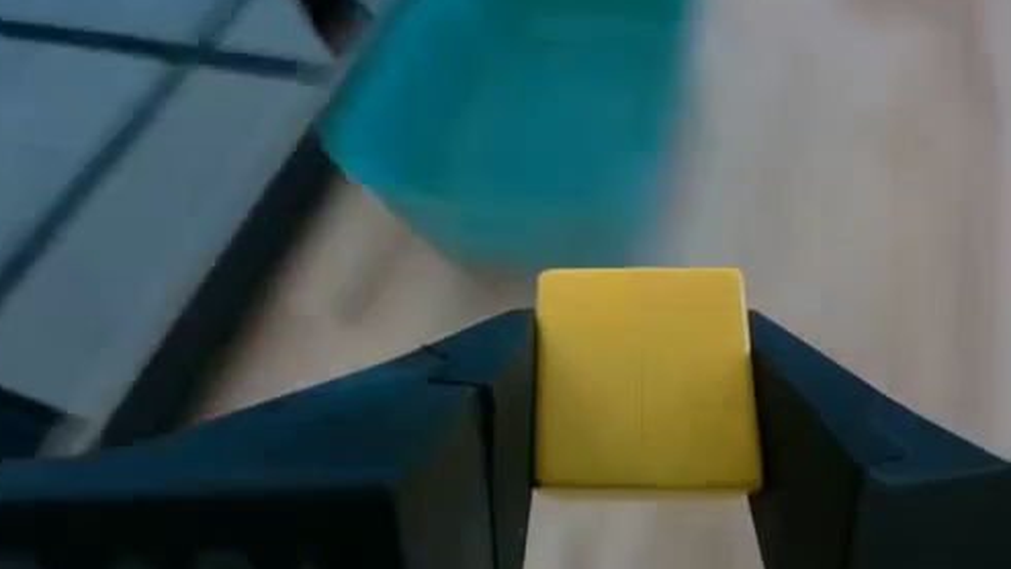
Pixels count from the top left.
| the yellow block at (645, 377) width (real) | 2.8 centimetres |
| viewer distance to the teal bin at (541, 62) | 28.7 centimetres |
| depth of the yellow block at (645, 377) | 8.8 centimetres |
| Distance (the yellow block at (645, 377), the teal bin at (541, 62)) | 22.0 centimetres |
